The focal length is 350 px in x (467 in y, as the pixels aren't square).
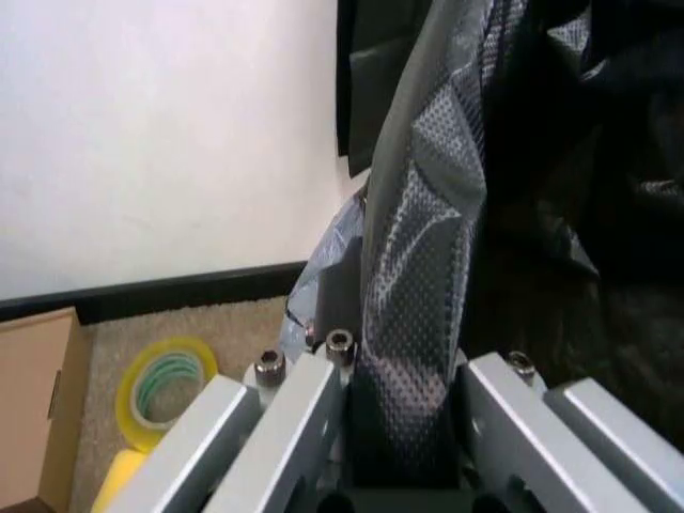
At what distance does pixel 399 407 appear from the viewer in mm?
86

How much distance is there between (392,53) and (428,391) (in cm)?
34.7

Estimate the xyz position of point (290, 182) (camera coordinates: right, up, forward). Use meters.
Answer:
(-0.067, 0.079, 0.472)

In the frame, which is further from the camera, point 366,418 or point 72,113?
point 72,113

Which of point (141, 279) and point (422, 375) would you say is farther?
point (141, 279)

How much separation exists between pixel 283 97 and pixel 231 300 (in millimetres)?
266

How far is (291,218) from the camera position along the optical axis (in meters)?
0.505

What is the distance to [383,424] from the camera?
0.087 meters

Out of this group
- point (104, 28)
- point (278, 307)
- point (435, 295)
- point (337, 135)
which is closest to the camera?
point (435, 295)

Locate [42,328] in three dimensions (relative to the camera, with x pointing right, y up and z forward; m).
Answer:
(-0.390, -0.068, 0.451)

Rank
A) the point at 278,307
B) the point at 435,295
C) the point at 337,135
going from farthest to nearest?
the point at 278,307, the point at 337,135, the point at 435,295

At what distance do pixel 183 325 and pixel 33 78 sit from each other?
291 mm

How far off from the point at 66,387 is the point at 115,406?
70 mm

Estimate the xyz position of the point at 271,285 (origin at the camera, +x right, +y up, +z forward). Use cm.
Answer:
(-10.8, -3.2, 56.0)

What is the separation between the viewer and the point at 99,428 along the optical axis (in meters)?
0.440

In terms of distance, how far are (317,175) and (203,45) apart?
0.594 feet

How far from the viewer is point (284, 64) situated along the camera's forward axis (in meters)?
0.392

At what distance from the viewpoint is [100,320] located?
52.2 centimetres

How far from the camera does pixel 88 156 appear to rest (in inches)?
15.51

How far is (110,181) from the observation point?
41.4 centimetres

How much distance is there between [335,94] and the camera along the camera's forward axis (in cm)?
42.4

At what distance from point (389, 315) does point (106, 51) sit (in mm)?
396

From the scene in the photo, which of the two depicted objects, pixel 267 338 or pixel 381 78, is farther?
pixel 267 338
